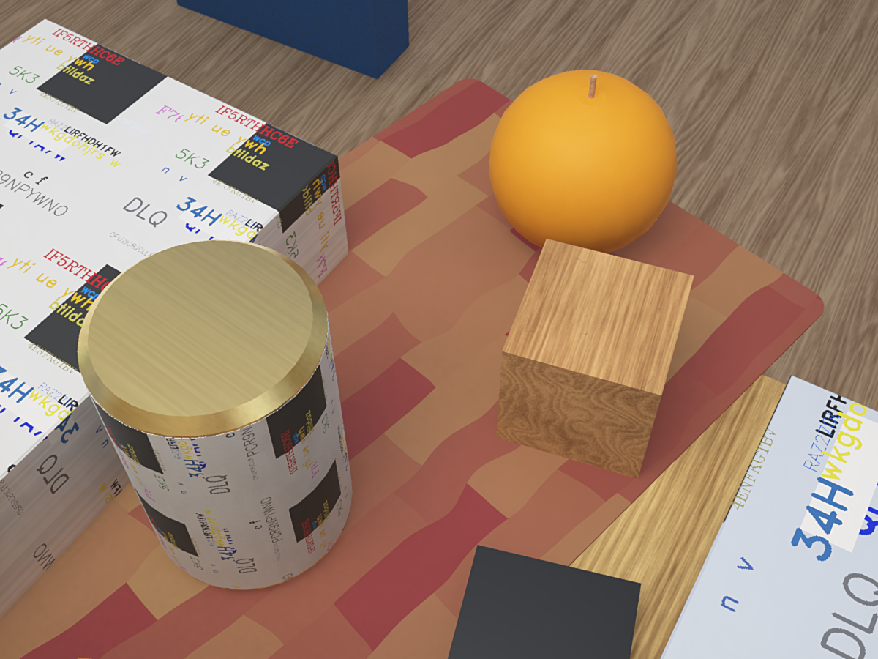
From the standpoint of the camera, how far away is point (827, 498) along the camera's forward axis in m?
0.312

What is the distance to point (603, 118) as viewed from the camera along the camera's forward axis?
1.378 ft

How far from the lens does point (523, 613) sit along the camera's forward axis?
1.185ft

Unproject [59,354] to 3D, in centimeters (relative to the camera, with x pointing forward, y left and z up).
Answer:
(36.5, 13.2, -0.9)

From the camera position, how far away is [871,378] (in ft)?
4.185

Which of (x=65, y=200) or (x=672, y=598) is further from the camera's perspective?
(x=65, y=200)

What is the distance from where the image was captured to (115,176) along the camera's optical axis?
1.376 feet

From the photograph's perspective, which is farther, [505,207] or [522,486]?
[505,207]

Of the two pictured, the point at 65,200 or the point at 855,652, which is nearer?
the point at 855,652

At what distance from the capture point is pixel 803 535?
0.998 feet

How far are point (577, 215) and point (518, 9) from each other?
139.9 cm

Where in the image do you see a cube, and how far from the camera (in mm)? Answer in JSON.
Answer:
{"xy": [590, 356], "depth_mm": 367}

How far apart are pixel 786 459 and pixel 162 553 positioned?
0.221 meters

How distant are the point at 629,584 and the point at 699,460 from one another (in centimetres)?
6.6

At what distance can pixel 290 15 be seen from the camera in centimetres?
162.0

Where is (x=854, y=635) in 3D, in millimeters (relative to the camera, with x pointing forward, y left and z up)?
(286, -113, -83)

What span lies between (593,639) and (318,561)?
102 millimetres

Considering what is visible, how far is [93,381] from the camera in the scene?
0.983 ft
